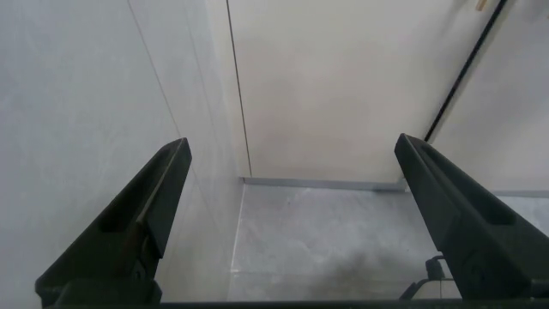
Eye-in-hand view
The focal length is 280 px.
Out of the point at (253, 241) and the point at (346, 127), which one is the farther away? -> Out of the point at (253, 241) and the point at (346, 127), the one further from the camera is the point at (253, 241).
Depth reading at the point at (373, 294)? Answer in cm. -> Looking through the camera, the point at (373, 294) is about 64cm away.
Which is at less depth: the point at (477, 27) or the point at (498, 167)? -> Looking at the point at (477, 27) and the point at (498, 167), the camera sits closer to the point at (477, 27).
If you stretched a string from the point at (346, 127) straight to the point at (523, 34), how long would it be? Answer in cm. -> The real-world distance between the point at (346, 127) and the point at (523, 34) is approximately 30cm.
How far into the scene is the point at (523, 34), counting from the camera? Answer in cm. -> The camera sees the point at (523, 34) at a depth of 42cm.
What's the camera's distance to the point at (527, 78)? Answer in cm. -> The point at (527, 78) lies at roughly 48cm from the camera.
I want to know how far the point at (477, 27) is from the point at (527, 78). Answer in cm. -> The real-world distance between the point at (477, 27) and the point at (527, 78) is approximately 17cm.
